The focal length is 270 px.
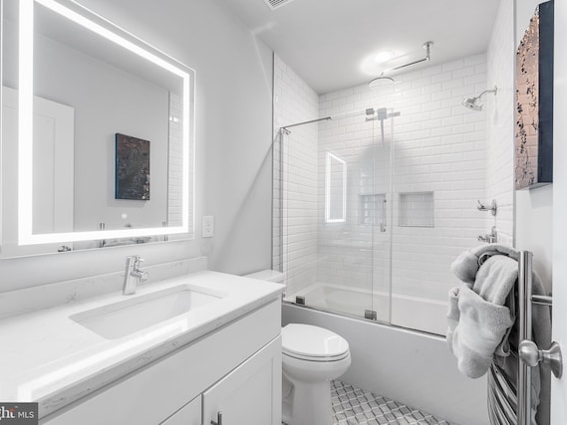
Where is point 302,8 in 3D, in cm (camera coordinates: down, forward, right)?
(-137, 180, 13)

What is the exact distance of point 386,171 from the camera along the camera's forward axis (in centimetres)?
214

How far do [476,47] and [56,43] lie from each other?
2828mm

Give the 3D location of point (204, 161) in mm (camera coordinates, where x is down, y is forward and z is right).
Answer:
(-304, 1619, -469)

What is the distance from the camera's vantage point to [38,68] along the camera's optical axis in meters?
0.97

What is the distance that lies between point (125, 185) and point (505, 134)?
7.06 ft

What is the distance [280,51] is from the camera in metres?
2.29

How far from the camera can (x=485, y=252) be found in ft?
3.40

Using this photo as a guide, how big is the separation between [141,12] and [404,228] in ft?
8.08

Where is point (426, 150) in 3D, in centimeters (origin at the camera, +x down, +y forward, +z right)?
(-58, 251, 136)

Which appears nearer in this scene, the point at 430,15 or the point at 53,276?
the point at 53,276

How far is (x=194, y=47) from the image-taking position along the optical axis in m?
1.57

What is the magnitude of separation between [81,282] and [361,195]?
1835 mm

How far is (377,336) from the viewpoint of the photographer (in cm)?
183

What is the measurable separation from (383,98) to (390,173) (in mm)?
1067

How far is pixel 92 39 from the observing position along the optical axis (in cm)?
112

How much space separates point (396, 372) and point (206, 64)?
229cm

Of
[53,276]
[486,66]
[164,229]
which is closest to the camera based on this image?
[53,276]

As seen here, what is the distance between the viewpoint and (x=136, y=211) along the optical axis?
4.24ft

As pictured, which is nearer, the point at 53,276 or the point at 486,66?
the point at 53,276

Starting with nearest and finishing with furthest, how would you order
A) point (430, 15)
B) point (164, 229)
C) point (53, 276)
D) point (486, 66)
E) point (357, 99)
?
point (53, 276) → point (164, 229) → point (430, 15) → point (486, 66) → point (357, 99)

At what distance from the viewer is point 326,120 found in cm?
233
